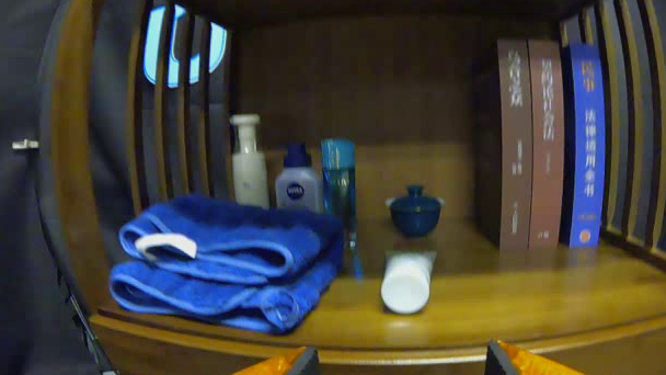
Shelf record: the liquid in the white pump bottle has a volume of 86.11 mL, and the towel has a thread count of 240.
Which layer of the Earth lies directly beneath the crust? The mantle
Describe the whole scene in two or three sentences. A wooden shelf with slatted sides holds toiletries, a folded blue towel, a small dark lidded bowl and some thick books standing upright. A white tube lies near the front with its round end facing the camera. Two orange-and-black gripper tips show at the bottom edge.
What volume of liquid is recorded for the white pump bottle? The recorded volume is 86.11 mL.
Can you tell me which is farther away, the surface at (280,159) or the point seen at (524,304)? I'd go with the surface at (280,159).
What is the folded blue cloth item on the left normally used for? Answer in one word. Drying
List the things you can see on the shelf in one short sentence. There is a folded blue towel, a few bottles, a small lidded bowl, a white tube and three thick books.
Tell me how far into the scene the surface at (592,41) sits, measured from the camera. That's 35.0 centimeters.
